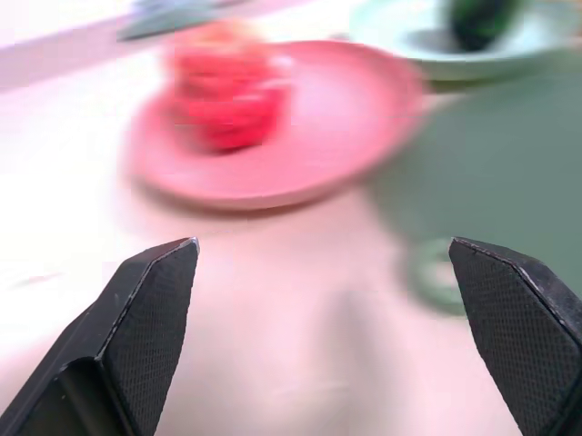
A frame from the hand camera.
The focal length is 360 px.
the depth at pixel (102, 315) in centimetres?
6.3
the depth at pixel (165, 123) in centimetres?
26.0
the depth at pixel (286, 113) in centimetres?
26.6
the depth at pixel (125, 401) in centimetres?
6.2
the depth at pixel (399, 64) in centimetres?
24.4
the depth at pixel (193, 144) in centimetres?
24.9
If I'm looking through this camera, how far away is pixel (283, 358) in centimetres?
14.1
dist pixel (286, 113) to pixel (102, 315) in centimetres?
22.7
